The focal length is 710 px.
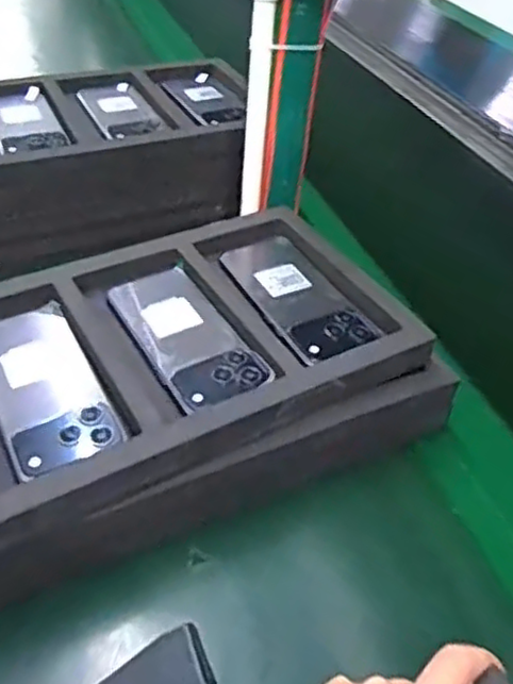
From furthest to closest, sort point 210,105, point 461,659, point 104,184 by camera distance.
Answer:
1. point 210,105
2. point 104,184
3. point 461,659

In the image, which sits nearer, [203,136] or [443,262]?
[203,136]

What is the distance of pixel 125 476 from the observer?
45.8cm

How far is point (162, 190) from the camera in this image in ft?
2.384

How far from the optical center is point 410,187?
32.59 inches

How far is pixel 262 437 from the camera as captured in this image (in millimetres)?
508

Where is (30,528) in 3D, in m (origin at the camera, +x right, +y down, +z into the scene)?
(-0.134, 0.105, 0.438)

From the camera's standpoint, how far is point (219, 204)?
29.88 inches

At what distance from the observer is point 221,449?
0.493 metres

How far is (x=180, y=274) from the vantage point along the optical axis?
1.958 ft

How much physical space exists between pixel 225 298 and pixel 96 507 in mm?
200

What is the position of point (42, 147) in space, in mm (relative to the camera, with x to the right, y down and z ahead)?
(-215, -196, 676)

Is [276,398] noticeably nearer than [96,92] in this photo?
Yes

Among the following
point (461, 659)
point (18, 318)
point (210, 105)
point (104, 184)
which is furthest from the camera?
point (210, 105)

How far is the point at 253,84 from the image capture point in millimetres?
618

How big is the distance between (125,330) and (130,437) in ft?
0.346

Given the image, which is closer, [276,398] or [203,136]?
[276,398]

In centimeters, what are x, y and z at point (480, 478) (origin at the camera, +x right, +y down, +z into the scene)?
(17.0, 9.7, 57.4)

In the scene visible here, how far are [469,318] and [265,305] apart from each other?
1.025ft

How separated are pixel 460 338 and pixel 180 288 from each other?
1.176ft

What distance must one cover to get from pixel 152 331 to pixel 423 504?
238 mm

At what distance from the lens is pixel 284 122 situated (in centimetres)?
64.6

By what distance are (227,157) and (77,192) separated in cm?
16.4
